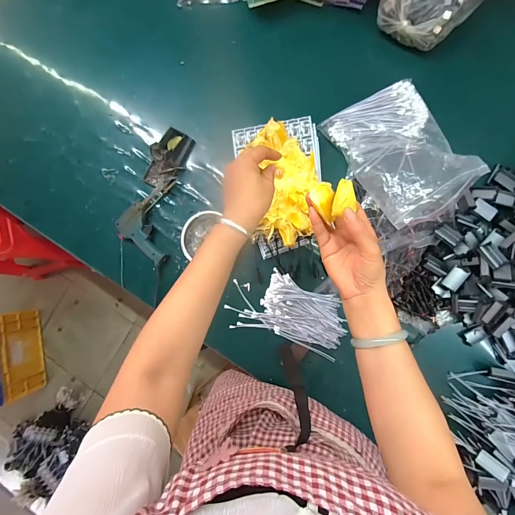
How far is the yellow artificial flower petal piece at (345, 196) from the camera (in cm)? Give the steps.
Endpoints: (343, 178), (335, 218)
True size ≈ 4.7 cm
Size in the image = √((343 - 335)² + (218 - 178)²) = 41 px
Focal length ≈ 300 px
Depth = focal length · true size / size in the image = 300 · 4.7 / 41 = 34.4 cm
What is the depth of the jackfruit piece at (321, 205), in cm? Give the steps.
Endpoints: (310, 190), (332, 225)
True size ≈ 5.3 cm
Size in the image = √((332 - 310)² + (225 - 190)²) = 41 px
Depth = focal length · true size / size in the image = 300 · 5.3 / 41 = 38.8 cm
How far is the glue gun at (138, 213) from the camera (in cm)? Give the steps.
Endpoints: (169, 179), (156, 267)
True size ≈ 22.3 cm
Size in the image = √((169 - 156)² + (267 - 179)²) = 89 px
Depth = focal length · true size / size in the image = 300 · 22.3 / 89 = 75.2 cm
